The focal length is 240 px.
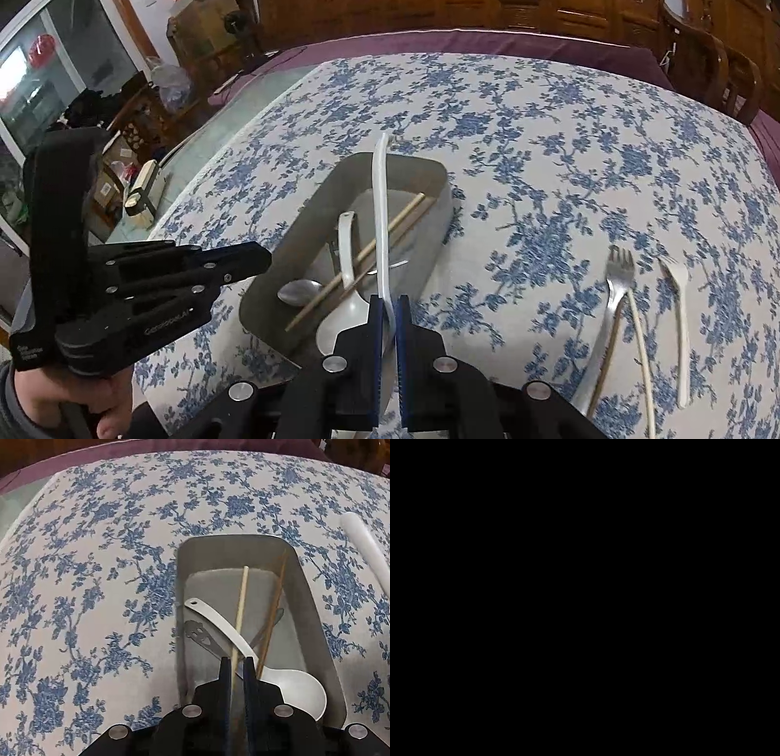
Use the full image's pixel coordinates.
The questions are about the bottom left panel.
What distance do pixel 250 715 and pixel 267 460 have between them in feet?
1.926

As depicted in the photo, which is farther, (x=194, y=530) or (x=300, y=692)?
(x=194, y=530)

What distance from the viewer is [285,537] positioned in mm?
323

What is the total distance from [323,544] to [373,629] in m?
0.150

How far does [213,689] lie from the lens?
0.312 ft

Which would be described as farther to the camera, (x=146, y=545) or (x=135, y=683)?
(x=146, y=545)

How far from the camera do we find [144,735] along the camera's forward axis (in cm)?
7.2

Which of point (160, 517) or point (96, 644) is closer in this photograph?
point (96, 644)

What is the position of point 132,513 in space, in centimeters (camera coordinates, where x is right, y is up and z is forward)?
(-10.8, 13.8, 37.1)

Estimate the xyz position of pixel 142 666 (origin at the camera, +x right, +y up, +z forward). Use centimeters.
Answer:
(-5.3, -6.6, 22.4)

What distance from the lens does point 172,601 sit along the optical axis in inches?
10.44

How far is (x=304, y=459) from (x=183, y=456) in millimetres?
321

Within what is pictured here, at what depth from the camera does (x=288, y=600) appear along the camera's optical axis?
253mm

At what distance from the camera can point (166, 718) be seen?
7.8cm

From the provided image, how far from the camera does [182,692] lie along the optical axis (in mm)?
202

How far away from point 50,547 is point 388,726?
1.714ft

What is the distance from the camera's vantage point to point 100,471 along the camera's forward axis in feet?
1.603
